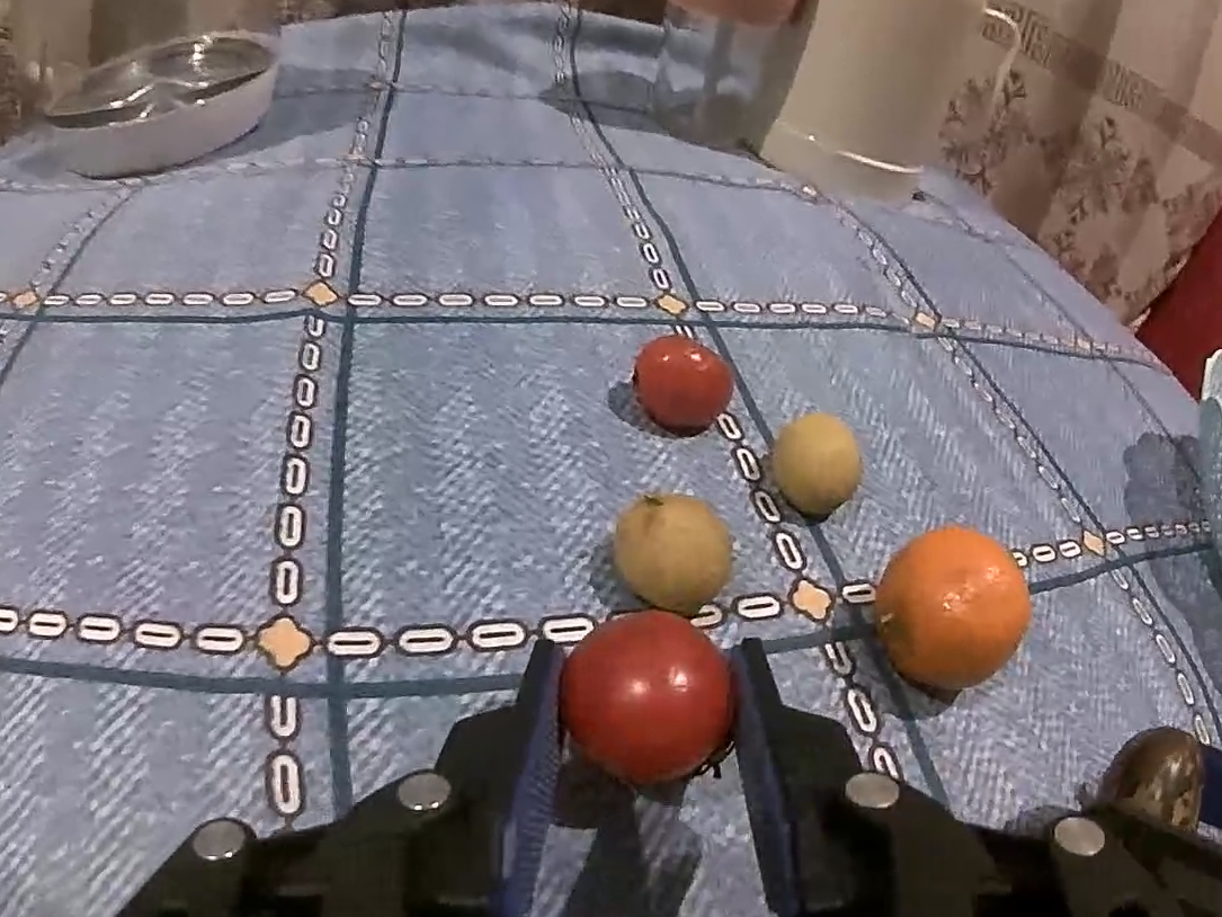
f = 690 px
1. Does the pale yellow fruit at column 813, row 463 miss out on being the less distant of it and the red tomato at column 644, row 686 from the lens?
yes
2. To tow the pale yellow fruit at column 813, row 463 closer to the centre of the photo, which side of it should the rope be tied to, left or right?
left
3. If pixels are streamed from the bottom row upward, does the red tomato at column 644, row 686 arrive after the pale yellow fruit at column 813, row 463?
no
